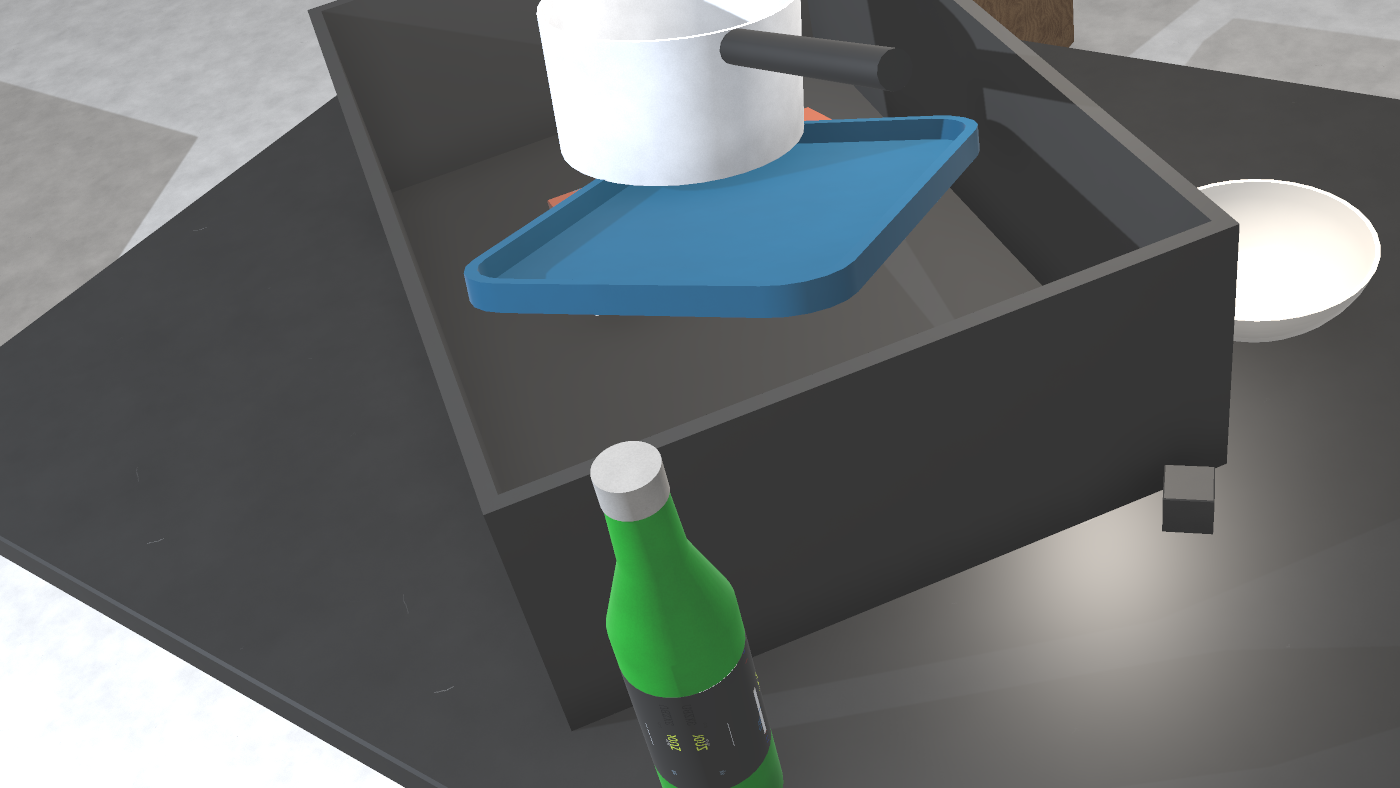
Query: Given 50 centimetres, is pixel (711, 28) nearer the camera than that? Write 1 for yes and 0 for no.
Result: 0
Query: Give the 3D distance separating the bottle located at (679, 636) and the cube located at (1188, 499).
Result: 32.2 centimetres
Query: So how far is the tray located at (734, 230) from the pot located at (690, 84)?
Result: Close to 10.5 centimetres.
Query: From where the camera is, is pixel (1032, 653) the more distant one compared to the bottle located at (679, 636)? Write 1 for yes and 0 for no.
Result: 1
Query: dist pixel (711, 28) to pixel (422, 44)?
Result: Somewhere around 25.7 centimetres.
Query: Estimate how far from the lens the pot located at (690, 84) is.
Result: Maybe 92.5 centimetres.
